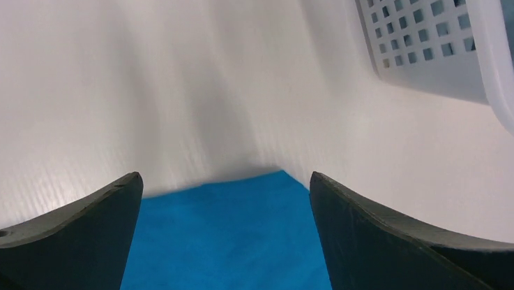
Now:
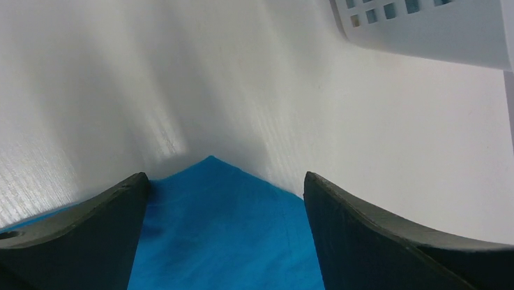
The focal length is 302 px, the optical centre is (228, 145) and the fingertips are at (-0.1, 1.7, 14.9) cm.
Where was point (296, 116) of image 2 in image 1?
[330, 136]
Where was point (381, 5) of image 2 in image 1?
[405, 53]
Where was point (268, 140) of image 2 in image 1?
[295, 156]
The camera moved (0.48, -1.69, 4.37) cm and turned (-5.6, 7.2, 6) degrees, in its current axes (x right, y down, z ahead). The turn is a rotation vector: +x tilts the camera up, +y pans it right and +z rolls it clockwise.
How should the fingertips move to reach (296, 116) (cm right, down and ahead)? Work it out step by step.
Match in image 1: (330, 136)
Lens distortion: small
Without the rotation = (330, 136) rotated by (5.6, -7.2, -6) degrees = (287, 99)
Disparity in y = 99 - 116 = -17 px
Pixels from centre = 99 - 145 = -46 px
Depth = (focal length * move down - pixels from centre * move ahead) / disparity = (302 * (-1.69) - (-46) * 4.37) / (-17) = (-510.38 - (-201.02)) / (-17) = -309.36 / (-17) = 18.2 cm
Right of the camera = (x - centre x) * depth / focal length = (296 - 228) * 18.2 / 302 = 4.1 cm
Down from the camera = (y - centre y) * depth / focal length = (116 - 145) * 18.2 / 302 = -1.7 cm
From the fingertips = (right, down, depth) - fingertips = (4.1, -1.7, 18.2) - (-0.1, 1.7, 14.9) = (4.2, -3.4, 3.3) cm
Between the fingers? no
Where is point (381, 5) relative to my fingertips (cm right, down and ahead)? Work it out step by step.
Match in image 1: (405, 53)
Lens distortion: small
Without the rotation = (405, 53) rotated by (5.6, -7.2, -6) degrees = (351, 11)
Disparity in x = 351 - 381 = -30 px
Pixels from centre = 351 - 228 = 123 px
Depth = (focal length * move right - pixels from centre * move ahead) / disparity = (302 * 0.48 - 123 * 4.37) / (-30) = (144.96 - 537.51) / (-30) = -392.55 / (-30) = 13.1 cm
Right of the camera = (x - centre x) * depth / focal length = (381 - 228) * 13.1 / 302 = 6.6 cm
Down from the camera = (y - centre y) * depth / focal length = (5 - 145) * 13.1 / 302 = -6.1 cm
From the fingertips = (right, down, depth) - fingertips = (6.6, -6.1, 13.1) - (-0.1, 1.7, 14.9) = (6.7, -7.8, -1.8) cm
Between the fingers? no
